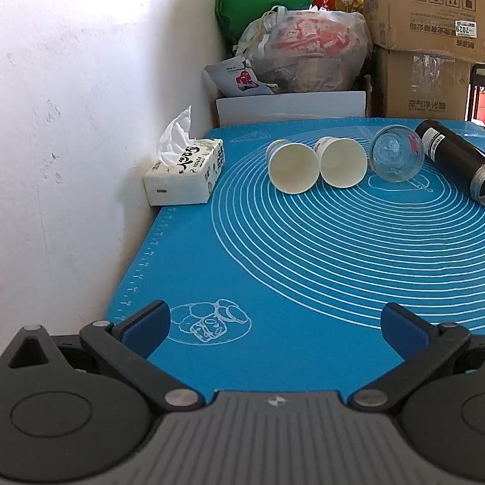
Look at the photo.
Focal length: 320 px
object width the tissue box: 2.8 inches.
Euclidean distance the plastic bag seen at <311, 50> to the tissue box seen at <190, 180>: 20.3 inches.
